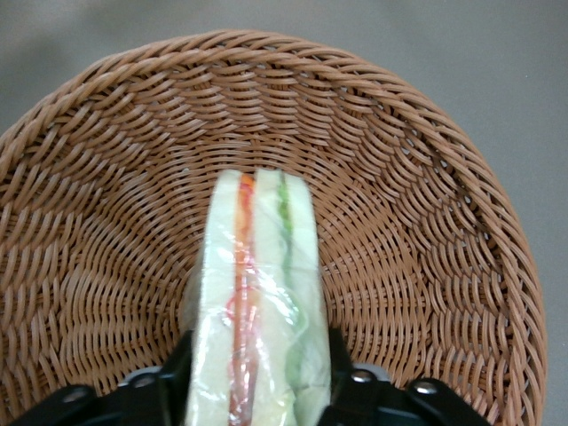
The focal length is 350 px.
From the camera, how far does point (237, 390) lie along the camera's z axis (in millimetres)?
105

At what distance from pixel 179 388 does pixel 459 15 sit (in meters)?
0.268

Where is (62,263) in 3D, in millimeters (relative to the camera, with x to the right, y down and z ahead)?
(-136, 27, 207)

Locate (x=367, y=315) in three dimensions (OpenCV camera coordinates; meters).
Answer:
(0.048, 0.057, 0.202)

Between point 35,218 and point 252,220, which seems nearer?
point 252,220

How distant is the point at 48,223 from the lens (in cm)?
19.4

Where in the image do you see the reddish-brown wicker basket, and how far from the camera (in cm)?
[426,223], 19.2 cm

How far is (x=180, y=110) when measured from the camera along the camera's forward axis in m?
0.191

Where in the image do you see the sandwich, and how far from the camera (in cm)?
(263, 293), 12.4 cm

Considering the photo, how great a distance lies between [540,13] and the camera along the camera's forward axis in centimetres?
22.6

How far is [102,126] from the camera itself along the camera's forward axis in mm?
184

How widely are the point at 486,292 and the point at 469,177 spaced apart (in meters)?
0.058

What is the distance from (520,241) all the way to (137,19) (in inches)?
10.29

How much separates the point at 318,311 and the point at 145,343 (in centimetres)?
12.6

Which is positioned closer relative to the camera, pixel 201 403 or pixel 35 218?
pixel 201 403

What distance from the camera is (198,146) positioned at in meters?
0.210

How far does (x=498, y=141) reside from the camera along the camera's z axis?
0.221 meters

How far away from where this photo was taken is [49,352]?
7.84 inches
